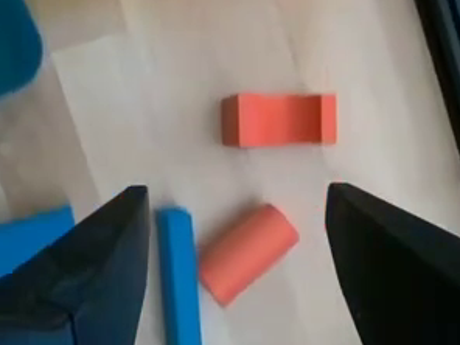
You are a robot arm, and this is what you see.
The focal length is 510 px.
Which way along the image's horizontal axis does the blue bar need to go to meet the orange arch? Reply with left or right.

right

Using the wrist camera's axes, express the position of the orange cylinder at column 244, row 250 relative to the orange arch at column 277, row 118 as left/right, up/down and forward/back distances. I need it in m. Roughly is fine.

left: 0.02 m, down: 0.07 m, back: 0.02 m

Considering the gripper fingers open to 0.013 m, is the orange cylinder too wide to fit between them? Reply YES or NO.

YES

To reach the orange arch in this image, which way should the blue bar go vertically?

up

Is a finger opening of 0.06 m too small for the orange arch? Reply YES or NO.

NO

